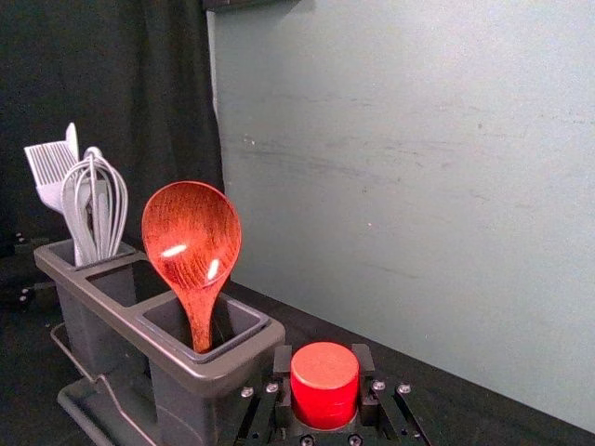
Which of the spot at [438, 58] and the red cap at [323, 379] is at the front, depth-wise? The red cap at [323, 379], it seems.
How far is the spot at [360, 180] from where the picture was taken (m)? The depth is 0.741m.
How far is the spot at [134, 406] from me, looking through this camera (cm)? It's about 33.5cm away.
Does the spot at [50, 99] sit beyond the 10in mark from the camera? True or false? true
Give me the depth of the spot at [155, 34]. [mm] Roughly 808mm.
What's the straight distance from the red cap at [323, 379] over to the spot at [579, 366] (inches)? Best guess: 26.2in.
